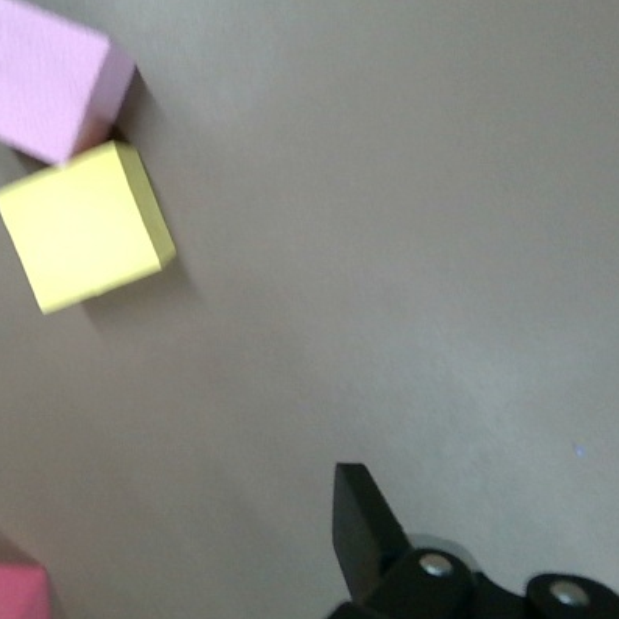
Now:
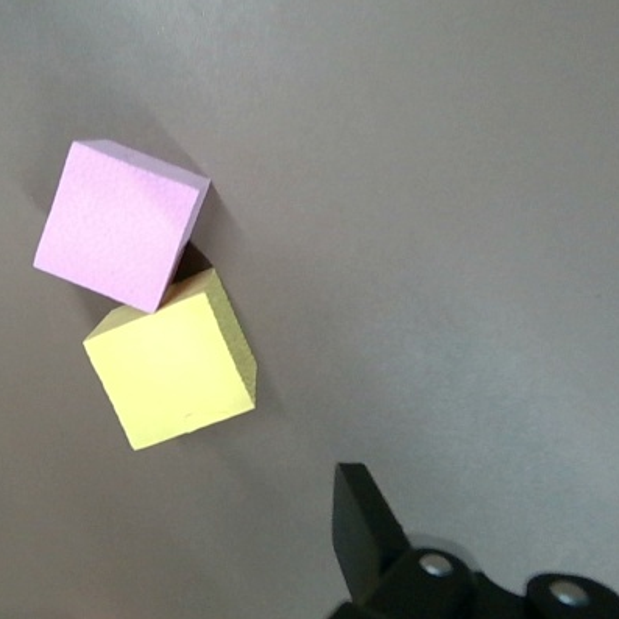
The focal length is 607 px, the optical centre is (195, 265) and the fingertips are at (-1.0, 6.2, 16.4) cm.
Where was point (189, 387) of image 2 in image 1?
[98, 245]
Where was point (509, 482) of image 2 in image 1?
[423, 377]
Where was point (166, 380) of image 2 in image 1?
[76, 237]
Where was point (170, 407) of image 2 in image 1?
[80, 268]
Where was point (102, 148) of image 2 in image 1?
[19, 3]
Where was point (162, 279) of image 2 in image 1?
[71, 127]
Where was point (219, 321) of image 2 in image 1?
[129, 182]
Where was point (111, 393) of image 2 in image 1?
[21, 250]
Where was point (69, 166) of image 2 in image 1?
out of view
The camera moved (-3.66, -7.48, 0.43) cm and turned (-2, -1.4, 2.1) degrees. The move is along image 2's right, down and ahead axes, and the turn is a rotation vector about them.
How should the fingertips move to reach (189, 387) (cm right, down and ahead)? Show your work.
In image 1: (98, 245)
Lens distortion: small
Without the rotation = (98, 245) rotated by (2, 1.4, -2.1) degrees = (112, 227)
Shift in y = 227 - 387 = -160 px
Pixels from centre = 227 - 265 = -38 px
Depth = (focal length * move down - pixels from centre * move ahead) / shift = (607 * (-7.48) - (-38) * 0.43) / (-160) = (-4540.36 - (-16.34)) / (-160) = -4524.02 / (-160) = 28.3 cm
Right of the camera = (x - centre x) * depth / focal length = (189 - 195) * 28.3 / 607 = -0.3 cm
Down from the camera = (y - centre y) * depth / focal length = (387 - 265) * 28.3 / 607 = 5.7 cm
From the fingertips = (right, down, depth) - fingertips = (-0.3, 5.7, 28.3) - (-1.0, 6.2, 16.4) = (0.7, -0.5, 11.9) cm
Would closing now pinch that exact spot? no
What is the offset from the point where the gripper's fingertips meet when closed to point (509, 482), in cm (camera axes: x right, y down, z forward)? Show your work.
In image 1: (423, 377)
Lens distortion: small
Without the rotation = (423, 377) rotated by (2, 1.4, -2.1) degrees = (442, 347)
Shift in y = 347 - 482 = -135 px
Pixels from centre = 347 - 265 = 82 px
Depth = (focal length * move down - pixels from centre * move ahead) / shift = (607 * (-7.48) - 82 * 0.43) / (-135) = (-4540.36 - 35.26) / (-135) = -4575.62 / (-135) = 33.9 cm
Right of the camera: about 17.8 cm
Down from the camera: about 12.3 cm
From the fingertips = (right, down, depth) - fingertips = (17.8, 12.3, 33.9) - (-1.0, 6.2, 16.4) = (18.8, 6.1, 17.5) cm
Would closing now pinch that exact spot? no
